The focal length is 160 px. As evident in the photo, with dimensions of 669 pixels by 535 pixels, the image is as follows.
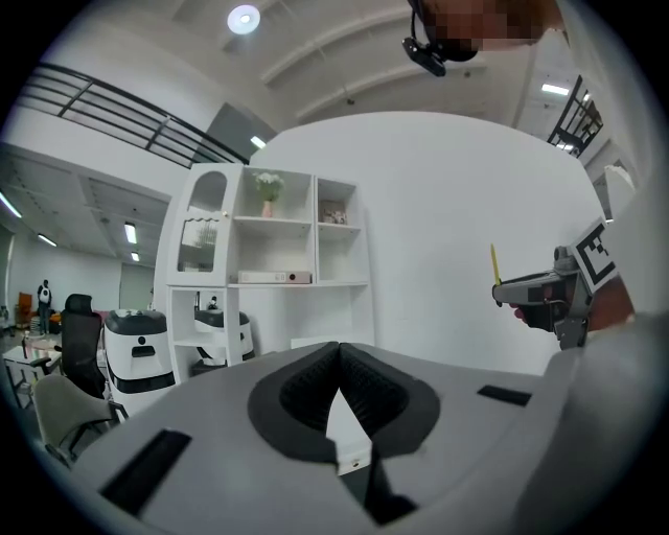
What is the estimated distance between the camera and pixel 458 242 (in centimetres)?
81.0

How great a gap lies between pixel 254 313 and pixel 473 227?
2.035 meters

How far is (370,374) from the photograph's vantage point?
0.072 metres

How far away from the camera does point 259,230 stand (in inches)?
31.73

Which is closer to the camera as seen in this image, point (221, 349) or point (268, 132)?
point (221, 349)

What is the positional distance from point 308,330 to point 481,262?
1.295 m

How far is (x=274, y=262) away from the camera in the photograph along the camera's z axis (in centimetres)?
91.6

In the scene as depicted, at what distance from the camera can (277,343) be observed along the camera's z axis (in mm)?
1362

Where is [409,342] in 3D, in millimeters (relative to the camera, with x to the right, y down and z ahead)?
(441, 467, 856)

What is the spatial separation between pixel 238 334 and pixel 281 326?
0.655 meters

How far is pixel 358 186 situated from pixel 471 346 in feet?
3.861

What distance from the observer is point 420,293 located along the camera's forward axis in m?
0.877

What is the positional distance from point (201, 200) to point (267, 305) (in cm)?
115.0

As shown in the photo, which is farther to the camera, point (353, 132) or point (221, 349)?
point (353, 132)

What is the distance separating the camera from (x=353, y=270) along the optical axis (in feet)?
3.211

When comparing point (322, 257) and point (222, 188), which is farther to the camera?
point (322, 257)

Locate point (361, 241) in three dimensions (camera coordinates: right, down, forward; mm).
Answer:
(140, -135, 887)

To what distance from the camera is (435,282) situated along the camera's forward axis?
0.845 m

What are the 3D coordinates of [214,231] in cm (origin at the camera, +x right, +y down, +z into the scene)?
(-55.1, -15.5, 60.4)

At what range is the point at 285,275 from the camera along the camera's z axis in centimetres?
69.2

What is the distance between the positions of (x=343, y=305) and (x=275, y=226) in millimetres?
700

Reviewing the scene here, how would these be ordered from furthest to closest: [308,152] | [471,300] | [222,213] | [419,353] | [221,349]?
[308,152] > [221,349] > [419,353] > [471,300] > [222,213]

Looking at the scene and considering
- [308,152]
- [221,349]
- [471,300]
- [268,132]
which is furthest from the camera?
[268,132]
